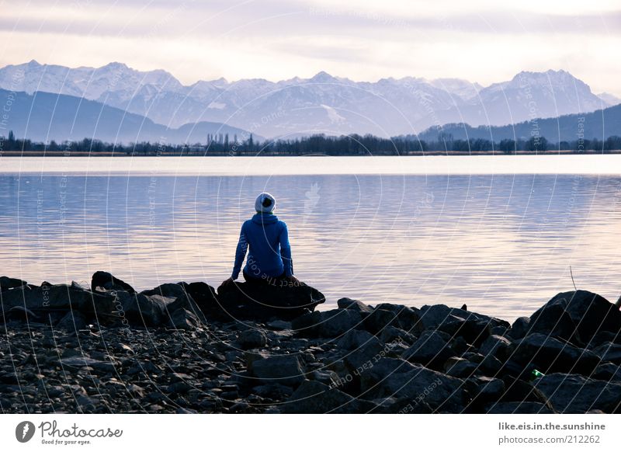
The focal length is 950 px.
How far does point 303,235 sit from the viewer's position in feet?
118

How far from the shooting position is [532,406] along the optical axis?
11.5 metres

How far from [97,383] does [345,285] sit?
13.0m

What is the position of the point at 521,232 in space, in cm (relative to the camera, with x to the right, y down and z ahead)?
(832, 26, 3762)

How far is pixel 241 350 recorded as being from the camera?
1494 cm

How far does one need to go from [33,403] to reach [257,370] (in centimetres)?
295

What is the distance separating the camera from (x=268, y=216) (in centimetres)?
1838

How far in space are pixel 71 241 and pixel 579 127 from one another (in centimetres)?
2225

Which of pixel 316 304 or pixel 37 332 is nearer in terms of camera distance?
pixel 37 332

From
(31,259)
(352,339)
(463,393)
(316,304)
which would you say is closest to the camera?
(463,393)

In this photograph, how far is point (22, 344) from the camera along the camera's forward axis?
14.6 meters

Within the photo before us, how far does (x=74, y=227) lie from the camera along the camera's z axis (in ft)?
131

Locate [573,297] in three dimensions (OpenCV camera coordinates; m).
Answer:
(4.82, 1.32, 17.47)

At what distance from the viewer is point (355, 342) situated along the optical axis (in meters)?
15.2

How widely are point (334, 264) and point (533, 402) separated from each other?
17.1m

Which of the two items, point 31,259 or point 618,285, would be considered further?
point 31,259

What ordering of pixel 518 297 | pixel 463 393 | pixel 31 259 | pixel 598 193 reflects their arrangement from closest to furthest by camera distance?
pixel 463 393
pixel 518 297
pixel 31 259
pixel 598 193

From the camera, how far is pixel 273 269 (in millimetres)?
18531

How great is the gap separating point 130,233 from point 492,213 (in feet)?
63.3

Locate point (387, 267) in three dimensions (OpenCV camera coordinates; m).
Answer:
(2.28, 1.22, 28.09)

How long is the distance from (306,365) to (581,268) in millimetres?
16255

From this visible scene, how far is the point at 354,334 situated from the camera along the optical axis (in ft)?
50.3

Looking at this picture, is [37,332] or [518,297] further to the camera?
[518,297]
